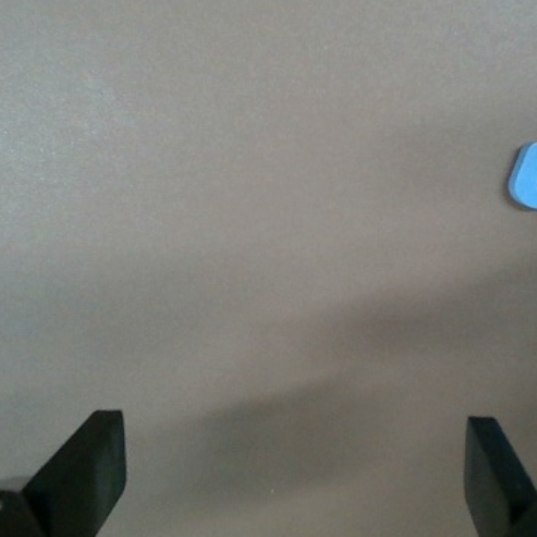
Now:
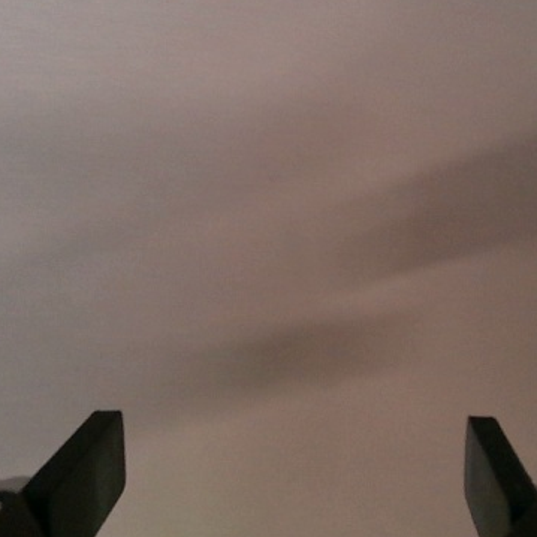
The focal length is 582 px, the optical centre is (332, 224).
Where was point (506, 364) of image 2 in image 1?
out of view
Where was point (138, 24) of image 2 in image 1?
[247, 157]
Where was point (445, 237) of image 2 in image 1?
[497, 365]
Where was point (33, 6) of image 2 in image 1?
[158, 135]
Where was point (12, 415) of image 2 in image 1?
out of view
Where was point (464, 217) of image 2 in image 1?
[515, 348]
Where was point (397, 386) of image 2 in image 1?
[441, 518]
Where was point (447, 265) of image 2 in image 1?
[498, 393]
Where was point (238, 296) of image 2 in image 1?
[297, 414]
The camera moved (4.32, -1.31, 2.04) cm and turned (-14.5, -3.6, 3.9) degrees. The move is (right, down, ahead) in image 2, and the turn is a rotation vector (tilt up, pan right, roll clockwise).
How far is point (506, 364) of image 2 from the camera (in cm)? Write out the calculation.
Match in image 1: out of view, so can't triangulate
Estimated depth ≈ 25.0 cm
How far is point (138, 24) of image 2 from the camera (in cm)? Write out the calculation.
Match in image 1: (247, 157)
Lens distortion: small
Corrected for the turn = (247, 157) rotated by (14.5, 3.6, -3.9) degrees = (270, 6)
Parallax in x = 270 − 138 = 132 px
Pixels from centre = 270 − 332 = -62 px
Depth = (focal length × move right − pixels from centre × move ahead) ÷ parallax = (582 × 4.32 − (-62) × 2.04) ÷ 132 = (2514.24 − (-126.48)) ÷ 132 = 2640.72 ÷ 132 = 20.0 cm
